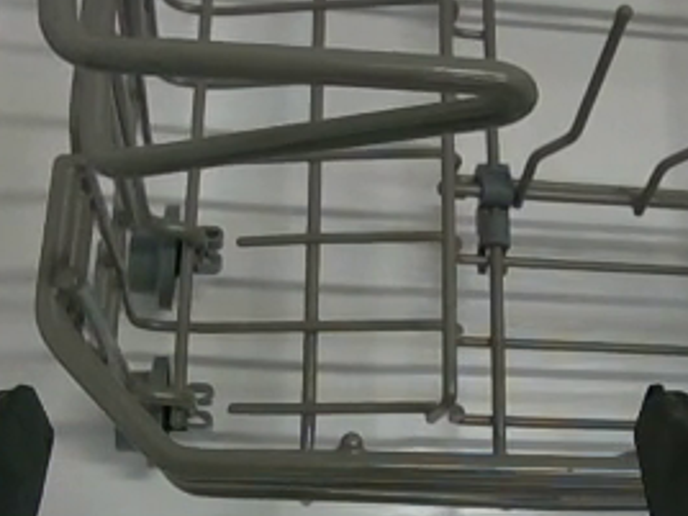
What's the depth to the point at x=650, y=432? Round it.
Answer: I'd estimate 14 cm.
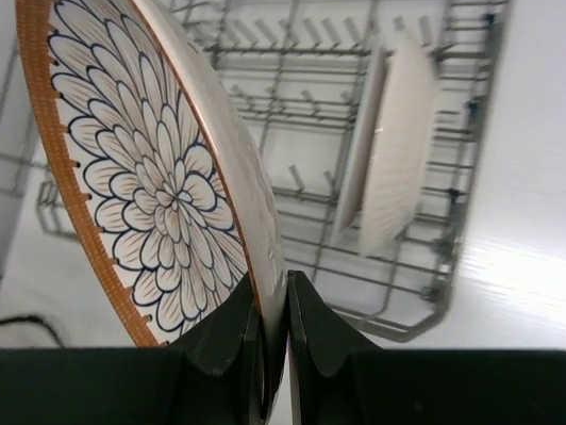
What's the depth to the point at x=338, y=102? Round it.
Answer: I'd estimate 54 cm.
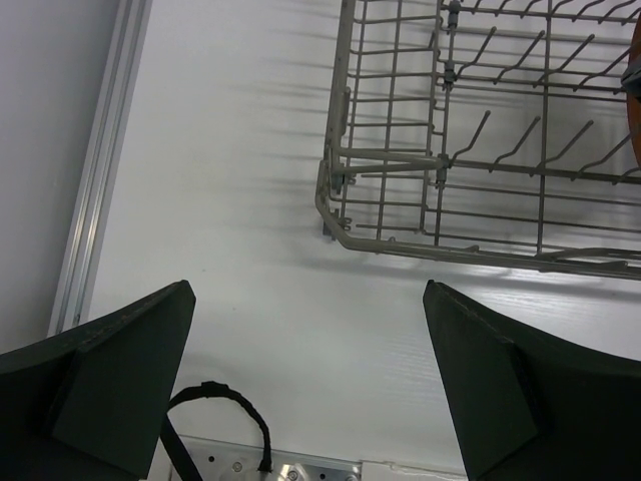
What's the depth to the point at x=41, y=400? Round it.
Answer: I'd estimate 7 cm.
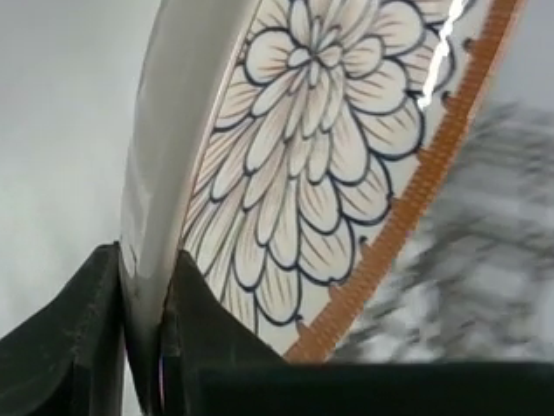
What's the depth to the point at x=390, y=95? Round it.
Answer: I'd estimate 22 cm.
